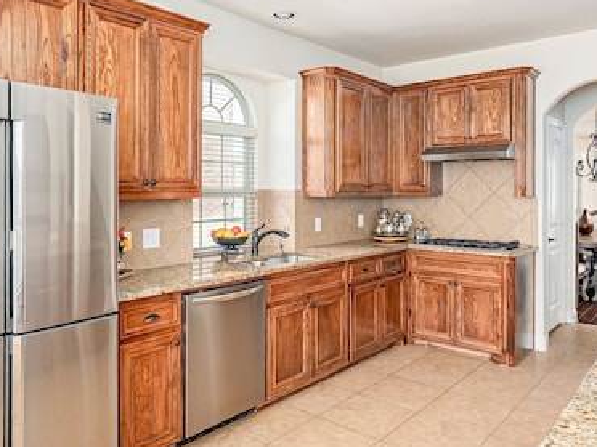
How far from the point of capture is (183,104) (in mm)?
3143

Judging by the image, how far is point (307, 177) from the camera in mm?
4466

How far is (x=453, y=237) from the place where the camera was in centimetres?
512

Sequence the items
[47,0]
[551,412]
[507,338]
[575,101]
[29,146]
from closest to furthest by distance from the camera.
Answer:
1. [29,146]
2. [47,0]
3. [551,412]
4. [507,338]
5. [575,101]

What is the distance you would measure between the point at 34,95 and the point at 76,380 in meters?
1.15

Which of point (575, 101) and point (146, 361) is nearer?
point (146, 361)

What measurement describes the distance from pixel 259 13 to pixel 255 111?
2.71 ft

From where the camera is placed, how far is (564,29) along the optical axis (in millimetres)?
4131

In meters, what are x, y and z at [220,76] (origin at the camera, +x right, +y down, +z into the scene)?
(-0.60, -1.14, 4.10)

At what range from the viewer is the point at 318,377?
3788 millimetres

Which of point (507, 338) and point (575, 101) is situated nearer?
point (507, 338)

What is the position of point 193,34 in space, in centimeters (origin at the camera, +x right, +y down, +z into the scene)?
(-63, -114, 319)

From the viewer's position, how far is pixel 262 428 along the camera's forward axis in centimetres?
314

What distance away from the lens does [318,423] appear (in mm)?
3191

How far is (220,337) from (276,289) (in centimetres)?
55

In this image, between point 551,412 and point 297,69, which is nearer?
point 551,412

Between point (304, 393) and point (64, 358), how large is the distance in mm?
1877

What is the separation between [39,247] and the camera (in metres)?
2.07

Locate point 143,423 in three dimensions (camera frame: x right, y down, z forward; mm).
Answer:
(-761, 986, 2657)

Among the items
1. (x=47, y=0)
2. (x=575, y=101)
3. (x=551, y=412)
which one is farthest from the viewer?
(x=575, y=101)

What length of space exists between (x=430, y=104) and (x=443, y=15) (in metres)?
1.09

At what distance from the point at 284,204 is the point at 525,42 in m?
2.50

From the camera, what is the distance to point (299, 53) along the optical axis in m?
4.44
